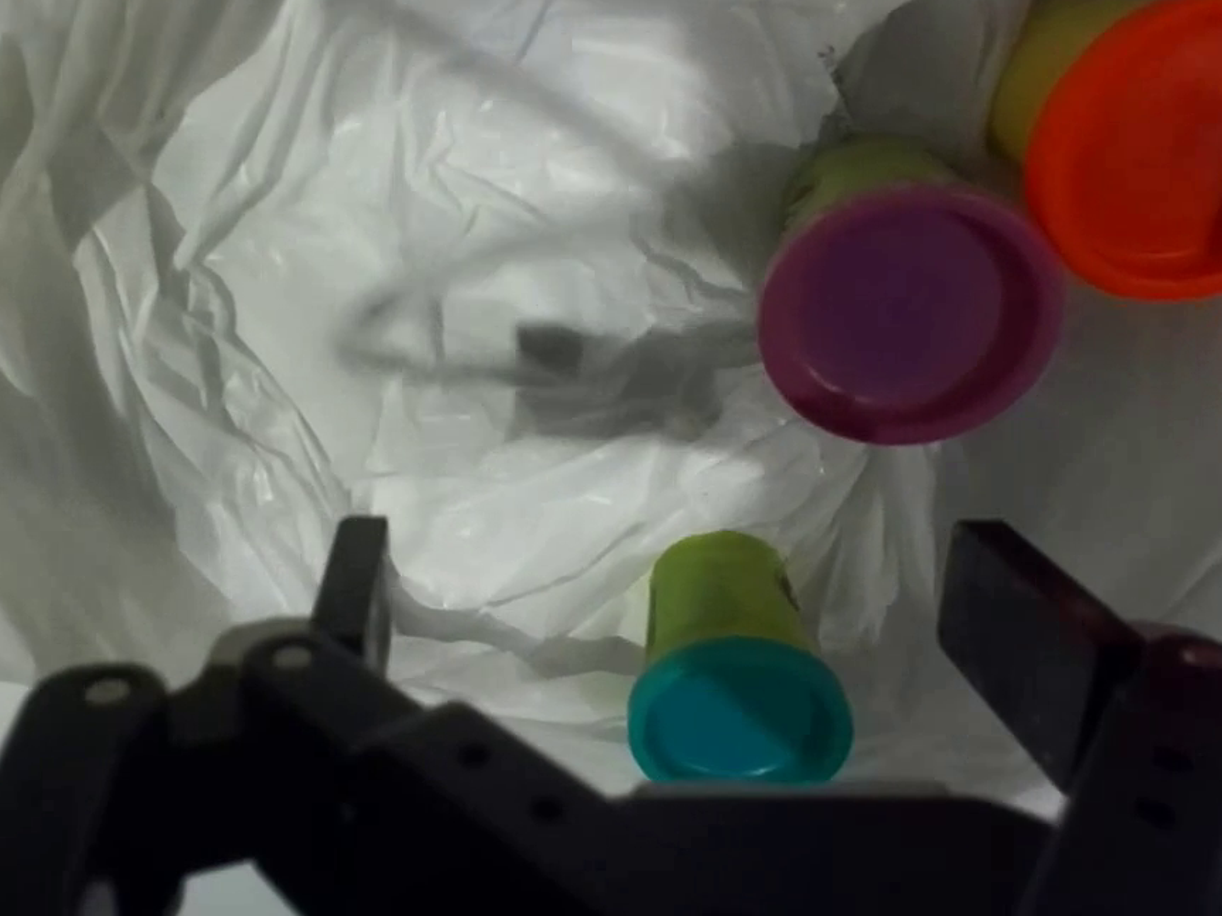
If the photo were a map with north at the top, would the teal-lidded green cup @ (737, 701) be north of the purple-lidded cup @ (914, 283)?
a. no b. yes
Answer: a. no
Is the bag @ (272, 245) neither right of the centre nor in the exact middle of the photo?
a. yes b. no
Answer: a. yes
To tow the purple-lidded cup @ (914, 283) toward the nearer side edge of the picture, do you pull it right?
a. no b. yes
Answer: b. yes
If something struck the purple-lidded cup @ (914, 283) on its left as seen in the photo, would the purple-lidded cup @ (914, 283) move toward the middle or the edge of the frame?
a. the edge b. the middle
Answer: a. the edge
